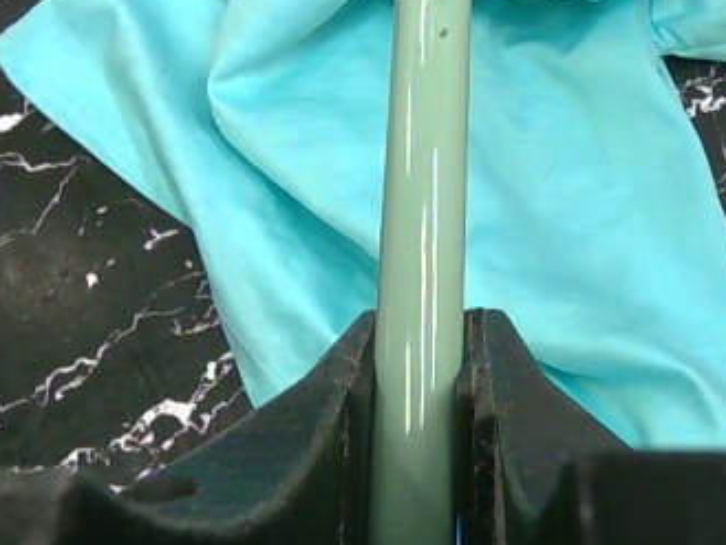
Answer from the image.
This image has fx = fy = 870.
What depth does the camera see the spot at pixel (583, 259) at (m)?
Maybe 0.381 m.
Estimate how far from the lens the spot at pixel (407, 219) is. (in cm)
12.0 cm, roughly.
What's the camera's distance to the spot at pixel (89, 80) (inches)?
It's 17.0 in away.
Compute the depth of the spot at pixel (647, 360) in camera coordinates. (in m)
The spot at pixel (647, 360) sits about 0.333 m away.
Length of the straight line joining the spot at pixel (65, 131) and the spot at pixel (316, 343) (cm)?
Roughly 17.0 cm in a straight line.
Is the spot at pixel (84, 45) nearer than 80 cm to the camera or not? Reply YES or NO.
YES
